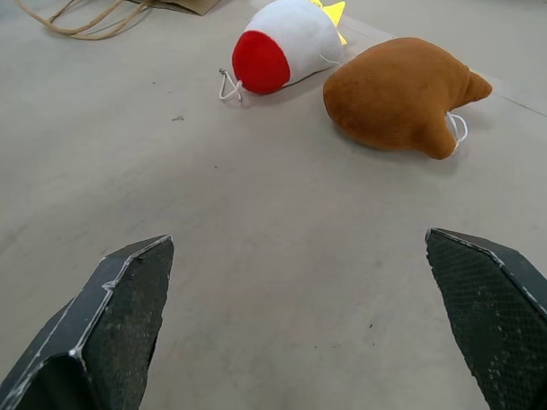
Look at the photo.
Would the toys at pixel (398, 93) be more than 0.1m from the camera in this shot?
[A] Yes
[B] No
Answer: A
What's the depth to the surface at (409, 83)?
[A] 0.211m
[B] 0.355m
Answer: A
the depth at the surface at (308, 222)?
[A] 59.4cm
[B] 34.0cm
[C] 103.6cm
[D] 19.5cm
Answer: D
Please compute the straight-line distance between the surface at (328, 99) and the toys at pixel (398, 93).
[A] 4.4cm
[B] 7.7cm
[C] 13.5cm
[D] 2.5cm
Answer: A
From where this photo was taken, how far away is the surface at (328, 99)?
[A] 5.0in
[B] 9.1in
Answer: B
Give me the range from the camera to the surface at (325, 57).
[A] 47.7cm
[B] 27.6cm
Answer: B
